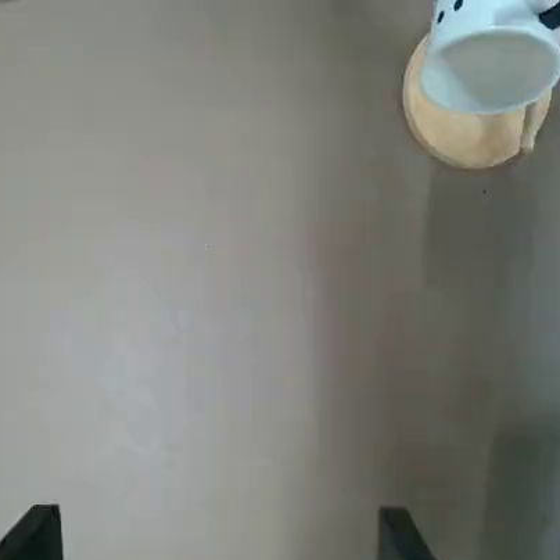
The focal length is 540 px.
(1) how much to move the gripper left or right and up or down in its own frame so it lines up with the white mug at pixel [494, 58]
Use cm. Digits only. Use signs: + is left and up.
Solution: -17.0, 21.5
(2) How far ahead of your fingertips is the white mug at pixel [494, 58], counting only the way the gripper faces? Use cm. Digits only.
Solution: 24.2
